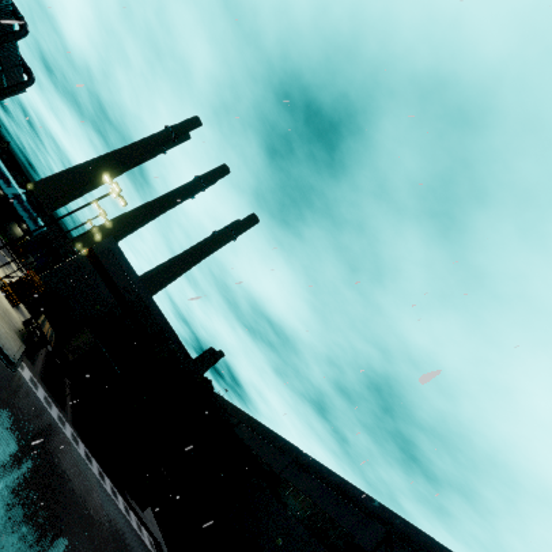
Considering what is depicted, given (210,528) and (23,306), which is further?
(23,306)

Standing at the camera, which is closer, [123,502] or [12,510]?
[12,510]

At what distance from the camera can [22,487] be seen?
48.0ft

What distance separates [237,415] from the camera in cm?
4597

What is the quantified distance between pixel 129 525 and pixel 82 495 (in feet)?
24.5

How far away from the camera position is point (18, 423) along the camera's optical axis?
18.6m

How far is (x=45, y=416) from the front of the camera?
2423 centimetres

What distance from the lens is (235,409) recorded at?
155 ft

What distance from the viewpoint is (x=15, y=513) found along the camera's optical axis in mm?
12915

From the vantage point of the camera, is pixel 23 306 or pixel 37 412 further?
pixel 23 306

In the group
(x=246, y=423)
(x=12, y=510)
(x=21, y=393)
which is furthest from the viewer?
(x=246, y=423)

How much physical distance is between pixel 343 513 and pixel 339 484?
6.72 ft

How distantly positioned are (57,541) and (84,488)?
8348 mm

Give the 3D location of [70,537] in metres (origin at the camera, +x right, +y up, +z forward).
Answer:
(-6.79, -8.54, 15.88)

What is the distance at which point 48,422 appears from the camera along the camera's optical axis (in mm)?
24021

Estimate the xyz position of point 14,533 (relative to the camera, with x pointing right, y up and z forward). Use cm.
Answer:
(-653, -634, 1205)

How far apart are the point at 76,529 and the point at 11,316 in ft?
70.9

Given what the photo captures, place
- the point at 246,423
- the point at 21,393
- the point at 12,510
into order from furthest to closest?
the point at 246,423 > the point at 21,393 > the point at 12,510

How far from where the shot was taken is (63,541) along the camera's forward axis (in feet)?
49.3

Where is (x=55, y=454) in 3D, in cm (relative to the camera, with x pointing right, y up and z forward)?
(-984, -781, 2105)

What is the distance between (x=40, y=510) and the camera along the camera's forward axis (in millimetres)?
14823

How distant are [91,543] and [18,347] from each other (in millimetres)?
14437

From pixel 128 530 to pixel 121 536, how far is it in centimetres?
265
